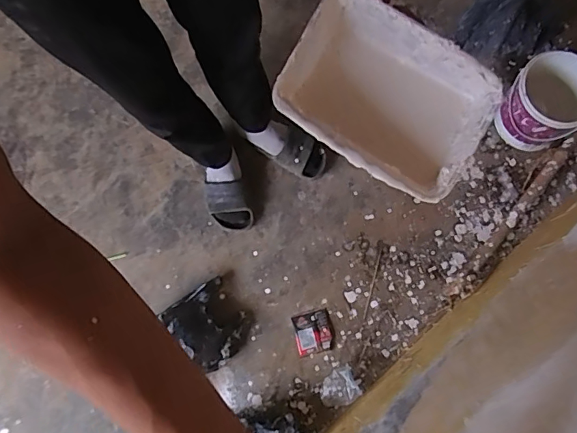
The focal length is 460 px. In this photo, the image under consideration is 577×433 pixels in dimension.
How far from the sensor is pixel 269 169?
3.859 feet

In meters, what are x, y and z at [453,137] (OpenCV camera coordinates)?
(0.148, -0.071, 0.401)

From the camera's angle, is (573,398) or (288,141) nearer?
(573,398)

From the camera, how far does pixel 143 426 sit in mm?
305

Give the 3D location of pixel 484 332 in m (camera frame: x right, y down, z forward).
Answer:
(0.326, 0.193, 0.742)

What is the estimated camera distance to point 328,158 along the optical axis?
1173 millimetres

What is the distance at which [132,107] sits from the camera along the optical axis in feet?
2.523

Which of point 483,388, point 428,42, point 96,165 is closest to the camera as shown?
point 428,42

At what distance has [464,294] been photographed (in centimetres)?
104.0

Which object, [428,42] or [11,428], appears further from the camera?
[11,428]

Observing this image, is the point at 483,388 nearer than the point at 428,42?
No

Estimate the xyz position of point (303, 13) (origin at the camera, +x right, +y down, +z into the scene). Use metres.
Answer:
(0.042, -0.547, 1.229)

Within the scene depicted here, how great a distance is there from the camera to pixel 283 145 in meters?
1.111

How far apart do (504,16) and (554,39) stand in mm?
203

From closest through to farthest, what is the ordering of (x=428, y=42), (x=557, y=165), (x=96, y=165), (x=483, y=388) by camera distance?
(x=428, y=42)
(x=483, y=388)
(x=557, y=165)
(x=96, y=165)

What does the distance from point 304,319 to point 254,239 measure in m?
0.230

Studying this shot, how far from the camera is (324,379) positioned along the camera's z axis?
106.0 centimetres

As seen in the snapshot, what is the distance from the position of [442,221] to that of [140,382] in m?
0.928

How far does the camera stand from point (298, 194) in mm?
1153

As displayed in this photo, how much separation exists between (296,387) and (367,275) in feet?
1.001

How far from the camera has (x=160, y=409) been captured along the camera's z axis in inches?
12.13

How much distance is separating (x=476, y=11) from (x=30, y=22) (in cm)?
101.1

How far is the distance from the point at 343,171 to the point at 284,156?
158 mm
